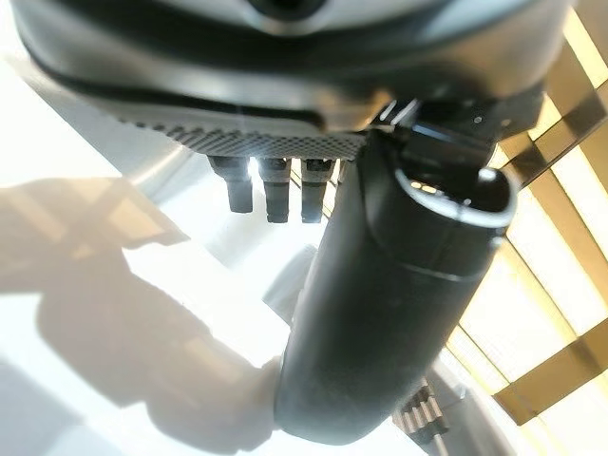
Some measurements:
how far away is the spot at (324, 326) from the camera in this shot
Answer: The picture puts the spot at (324, 326) at a depth of 7 centimetres.
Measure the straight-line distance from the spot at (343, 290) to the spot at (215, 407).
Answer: The spot at (343, 290) and the spot at (215, 407) sit about 7 centimetres from each other.
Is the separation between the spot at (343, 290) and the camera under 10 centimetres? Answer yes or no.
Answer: yes
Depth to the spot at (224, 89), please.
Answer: The camera is separated from the spot at (224, 89) by 5 centimetres.
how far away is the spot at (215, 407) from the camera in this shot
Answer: In this image, the depth of the spot at (215, 407) is roughly 10 centimetres.
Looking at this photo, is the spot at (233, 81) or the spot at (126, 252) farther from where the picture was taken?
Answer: For the spot at (233, 81) versus the spot at (126, 252), the deeper object is the spot at (126, 252).
